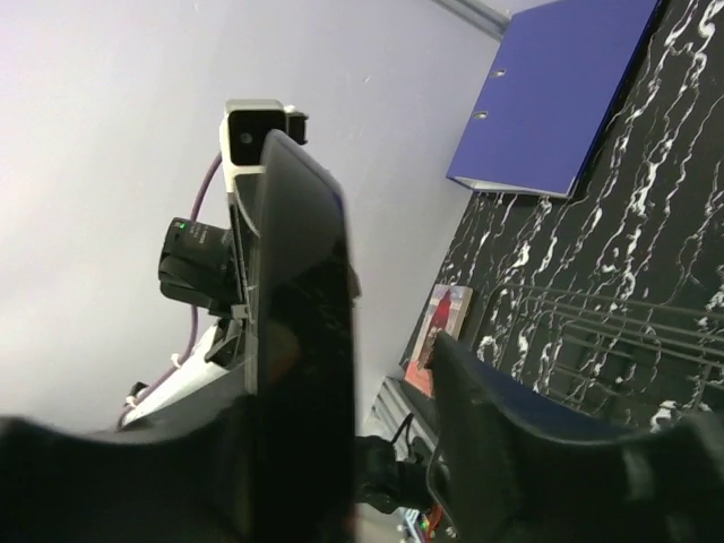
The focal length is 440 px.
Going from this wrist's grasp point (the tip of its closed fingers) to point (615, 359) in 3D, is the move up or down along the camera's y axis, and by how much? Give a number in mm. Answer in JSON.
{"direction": "down", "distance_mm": 68}

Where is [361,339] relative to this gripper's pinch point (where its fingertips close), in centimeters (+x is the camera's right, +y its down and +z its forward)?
(-0.9, 11.2, 76.8)

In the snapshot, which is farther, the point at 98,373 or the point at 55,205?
the point at 98,373

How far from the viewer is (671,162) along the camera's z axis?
484mm

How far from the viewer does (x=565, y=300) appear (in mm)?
560

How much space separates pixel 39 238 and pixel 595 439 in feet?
2.978

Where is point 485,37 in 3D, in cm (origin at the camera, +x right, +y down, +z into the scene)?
(22.8, -45.7, 84.1)

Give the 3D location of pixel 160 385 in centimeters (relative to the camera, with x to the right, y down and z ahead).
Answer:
(-23.6, 12.5, 50.4)

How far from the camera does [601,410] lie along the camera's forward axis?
1.519 ft

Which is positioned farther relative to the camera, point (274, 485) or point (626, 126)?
point (626, 126)

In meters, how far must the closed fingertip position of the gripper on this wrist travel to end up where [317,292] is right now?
0.049

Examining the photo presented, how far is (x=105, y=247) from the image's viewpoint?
76.8cm

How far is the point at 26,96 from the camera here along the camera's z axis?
0.692 meters

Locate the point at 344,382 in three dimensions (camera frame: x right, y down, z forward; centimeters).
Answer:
(-0.5, 2.3, 9.7)

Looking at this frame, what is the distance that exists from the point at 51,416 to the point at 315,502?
939mm

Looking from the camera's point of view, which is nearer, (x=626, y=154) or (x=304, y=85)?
(x=626, y=154)

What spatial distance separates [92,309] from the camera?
0.785 metres

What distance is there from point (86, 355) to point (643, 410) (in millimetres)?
864

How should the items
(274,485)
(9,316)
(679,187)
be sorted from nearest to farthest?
(274,485) → (679,187) → (9,316)

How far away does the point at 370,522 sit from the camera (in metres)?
0.807

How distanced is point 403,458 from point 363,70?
695 mm

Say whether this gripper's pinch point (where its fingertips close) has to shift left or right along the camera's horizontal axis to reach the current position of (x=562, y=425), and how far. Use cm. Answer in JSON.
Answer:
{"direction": "right", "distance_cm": 3.2}

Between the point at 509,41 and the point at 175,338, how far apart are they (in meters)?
0.821

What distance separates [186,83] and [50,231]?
0.340 meters

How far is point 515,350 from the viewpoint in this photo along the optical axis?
24.16 inches

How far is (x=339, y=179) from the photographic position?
2.743 ft

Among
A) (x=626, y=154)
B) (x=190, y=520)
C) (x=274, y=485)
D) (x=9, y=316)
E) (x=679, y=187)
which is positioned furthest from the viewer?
(x=9, y=316)
